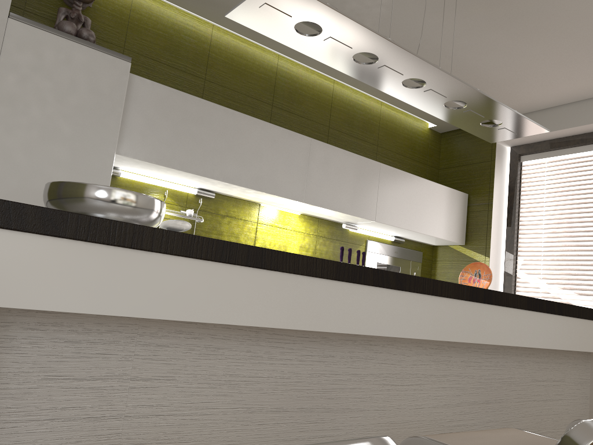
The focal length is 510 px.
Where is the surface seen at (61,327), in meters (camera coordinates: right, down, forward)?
(-0.54, 0.24, 1.19)

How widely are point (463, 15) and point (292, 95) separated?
129 centimetres

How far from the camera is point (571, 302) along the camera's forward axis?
3708mm

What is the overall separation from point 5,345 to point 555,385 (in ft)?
7.94

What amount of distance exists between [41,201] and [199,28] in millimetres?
1610

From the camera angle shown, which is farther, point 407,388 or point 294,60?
point 294,60

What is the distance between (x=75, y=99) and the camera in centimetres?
233

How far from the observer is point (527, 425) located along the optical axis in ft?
7.69

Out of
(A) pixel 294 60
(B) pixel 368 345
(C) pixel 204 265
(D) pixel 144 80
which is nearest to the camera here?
(C) pixel 204 265

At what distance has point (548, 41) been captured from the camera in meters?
2.99

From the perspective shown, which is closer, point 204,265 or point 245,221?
point 204,265

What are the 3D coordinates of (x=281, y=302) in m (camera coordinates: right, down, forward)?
(-0.04, 0.21, 1.32)

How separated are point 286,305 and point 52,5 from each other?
2.34 meters

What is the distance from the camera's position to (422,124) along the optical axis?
4.53 meters

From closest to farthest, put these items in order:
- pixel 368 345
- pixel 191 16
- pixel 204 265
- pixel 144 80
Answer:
pixel 204 265, pixel 368 345, pixel 144 80, pixel 191 16

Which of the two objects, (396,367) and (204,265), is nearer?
(204,265)

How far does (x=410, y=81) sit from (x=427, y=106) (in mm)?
1386

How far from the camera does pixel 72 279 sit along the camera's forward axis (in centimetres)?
102

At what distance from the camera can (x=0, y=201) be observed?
0.94m

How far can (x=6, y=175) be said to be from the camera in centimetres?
215

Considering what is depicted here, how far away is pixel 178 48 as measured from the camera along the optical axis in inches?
124

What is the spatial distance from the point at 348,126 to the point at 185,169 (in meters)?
1.63

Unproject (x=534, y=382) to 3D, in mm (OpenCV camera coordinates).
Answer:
(1111, 748, 2400)
